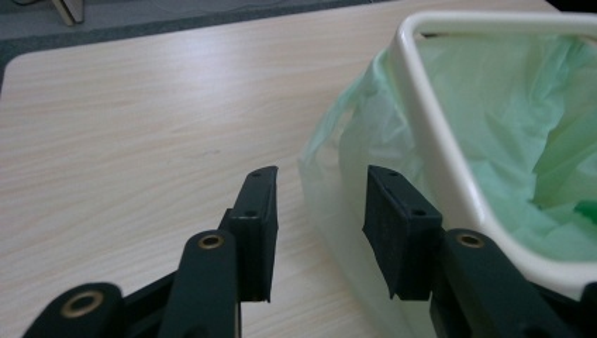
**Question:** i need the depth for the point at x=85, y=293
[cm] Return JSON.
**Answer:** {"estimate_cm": 5.5}

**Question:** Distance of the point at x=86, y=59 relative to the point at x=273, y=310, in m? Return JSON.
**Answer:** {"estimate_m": 0.360}

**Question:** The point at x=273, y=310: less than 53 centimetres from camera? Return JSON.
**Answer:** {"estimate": true}

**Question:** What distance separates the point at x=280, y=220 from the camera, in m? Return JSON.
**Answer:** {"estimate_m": 0.276}

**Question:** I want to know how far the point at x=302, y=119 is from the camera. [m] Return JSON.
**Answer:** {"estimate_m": 0.341}

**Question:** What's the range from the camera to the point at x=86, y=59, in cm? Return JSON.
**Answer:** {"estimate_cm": 36.4}

